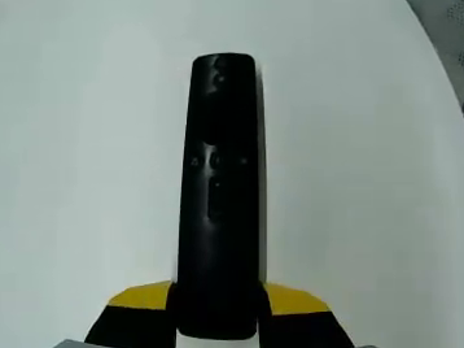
<question>Set the gripper width for the long black remote control: how wide is it? Round it. Write numbers in words.</question>
<answer>Four centimetres</answer>
<question>Depth reading at the long black remote control? Round it. Write numbers in words.</question>
<answer>Eleven centimetres</answer>
